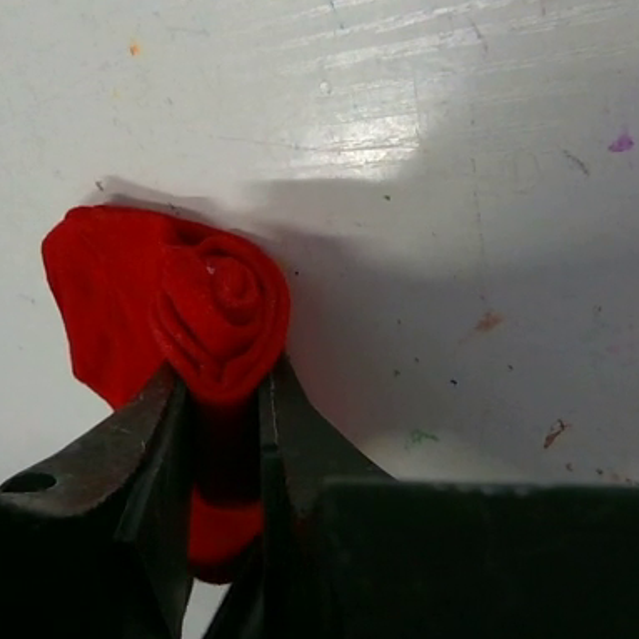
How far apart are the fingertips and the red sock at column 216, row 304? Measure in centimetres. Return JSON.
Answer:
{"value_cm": 2.1}
